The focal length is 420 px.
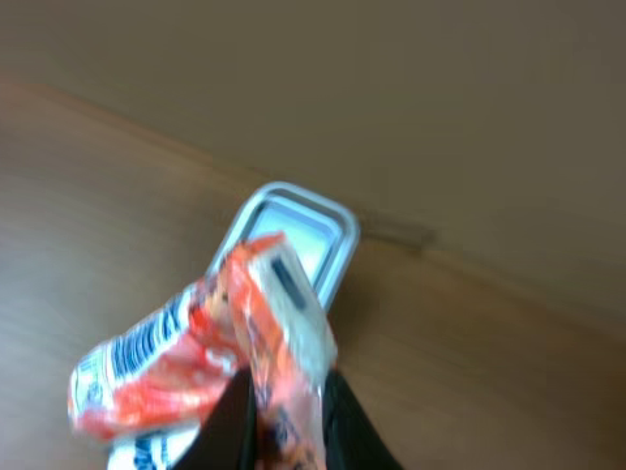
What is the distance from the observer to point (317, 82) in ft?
1.04

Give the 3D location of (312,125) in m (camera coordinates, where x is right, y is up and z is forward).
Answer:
(-0.001, 0.090, 0.350)

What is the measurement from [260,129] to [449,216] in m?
0.18

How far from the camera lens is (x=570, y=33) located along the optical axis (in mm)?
238

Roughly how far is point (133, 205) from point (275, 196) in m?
0.16

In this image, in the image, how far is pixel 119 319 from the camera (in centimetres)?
35.8

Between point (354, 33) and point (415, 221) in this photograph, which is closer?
point (354, 33)

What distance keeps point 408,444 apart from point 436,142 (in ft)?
0.81

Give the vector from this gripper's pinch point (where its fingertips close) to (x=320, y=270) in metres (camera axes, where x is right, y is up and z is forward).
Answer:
(0.010, 0.007, 0.237)

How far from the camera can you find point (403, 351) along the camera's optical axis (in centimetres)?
40.4

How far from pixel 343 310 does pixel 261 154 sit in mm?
168

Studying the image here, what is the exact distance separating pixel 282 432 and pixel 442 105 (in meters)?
0.27

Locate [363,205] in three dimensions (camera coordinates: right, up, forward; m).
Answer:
(0.047, 0.028, 0.402)

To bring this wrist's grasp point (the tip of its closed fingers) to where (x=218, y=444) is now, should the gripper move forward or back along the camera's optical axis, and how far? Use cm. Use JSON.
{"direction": "back", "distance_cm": 3.4}

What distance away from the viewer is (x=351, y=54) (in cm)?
29.0

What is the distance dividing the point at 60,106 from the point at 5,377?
28.9 cm

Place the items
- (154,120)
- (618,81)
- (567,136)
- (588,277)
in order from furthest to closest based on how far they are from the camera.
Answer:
(154,120) > (588,277) > (567,136) > (618,81)

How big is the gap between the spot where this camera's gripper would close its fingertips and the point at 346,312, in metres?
0.32

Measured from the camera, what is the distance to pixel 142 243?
40.1 cm

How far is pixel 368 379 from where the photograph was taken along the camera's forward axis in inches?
15.03

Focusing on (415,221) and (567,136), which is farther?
(415,221)

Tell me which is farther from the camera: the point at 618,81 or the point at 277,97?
the point at 277,97

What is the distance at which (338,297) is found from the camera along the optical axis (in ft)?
1.37

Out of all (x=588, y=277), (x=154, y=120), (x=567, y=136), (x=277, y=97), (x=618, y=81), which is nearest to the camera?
(x=618, y=81)

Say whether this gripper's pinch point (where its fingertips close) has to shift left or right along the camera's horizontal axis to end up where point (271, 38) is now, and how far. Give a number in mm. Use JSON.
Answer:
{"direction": "left", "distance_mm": 25}

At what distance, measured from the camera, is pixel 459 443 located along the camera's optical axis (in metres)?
0.37

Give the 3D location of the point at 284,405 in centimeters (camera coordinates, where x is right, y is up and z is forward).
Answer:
(-0.5, -3.3, 8.1)
